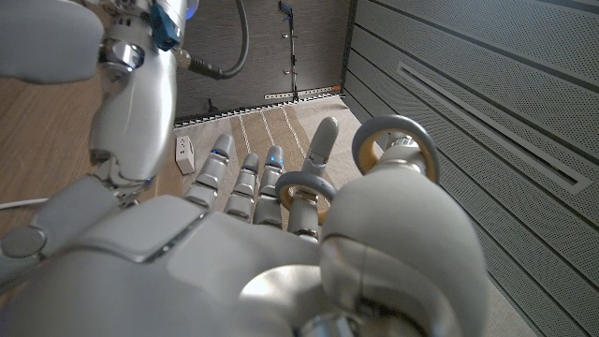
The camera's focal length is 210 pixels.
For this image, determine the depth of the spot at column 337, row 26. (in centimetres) That's 203.4cm.
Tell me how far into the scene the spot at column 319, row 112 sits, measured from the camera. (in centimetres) Roughly 108.9cm from the viewpoint.
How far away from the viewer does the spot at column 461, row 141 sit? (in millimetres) That's 1297mm.
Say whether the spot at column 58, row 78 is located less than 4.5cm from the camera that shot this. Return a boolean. false
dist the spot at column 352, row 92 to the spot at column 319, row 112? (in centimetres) It's about 146.1cm.
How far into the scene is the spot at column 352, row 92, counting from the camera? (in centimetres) Its depth is about 235.1cm.
